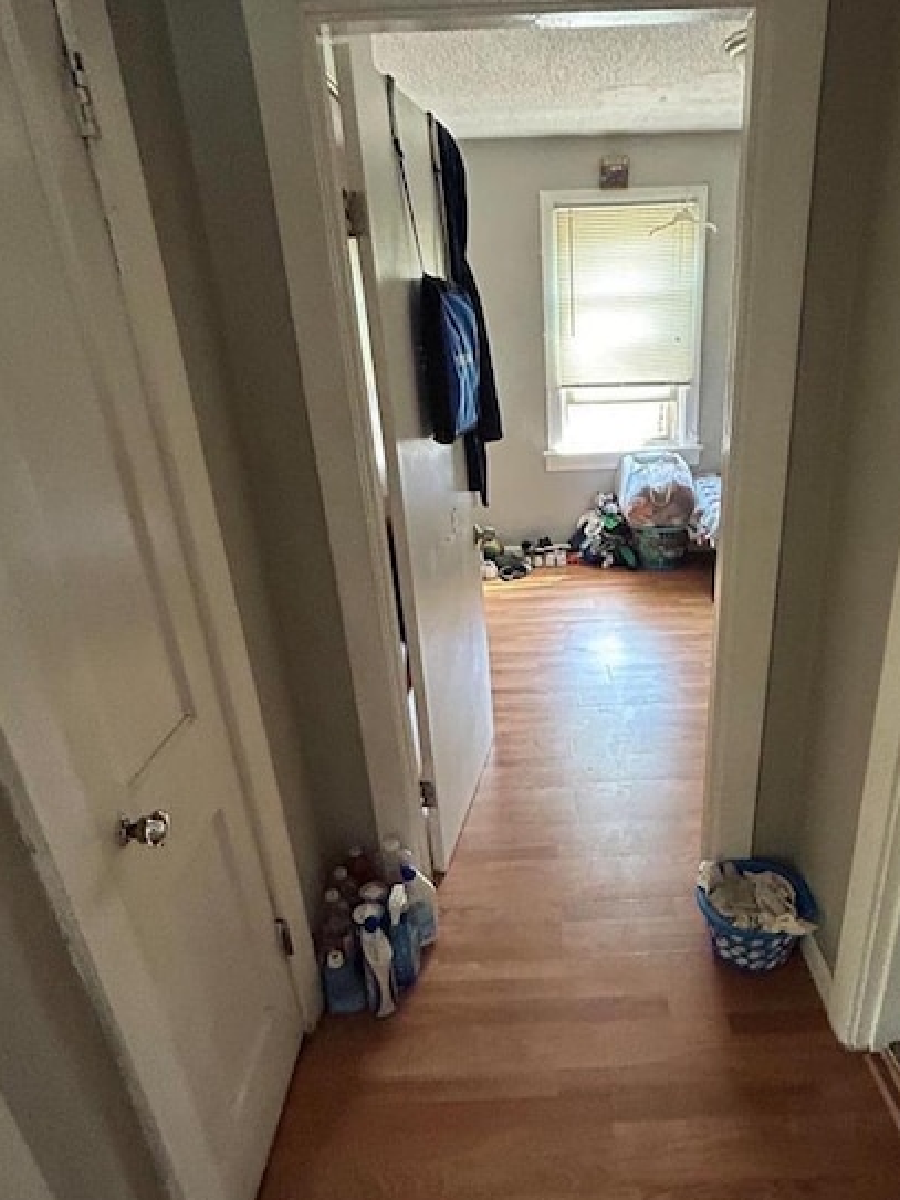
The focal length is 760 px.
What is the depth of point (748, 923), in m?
1.773
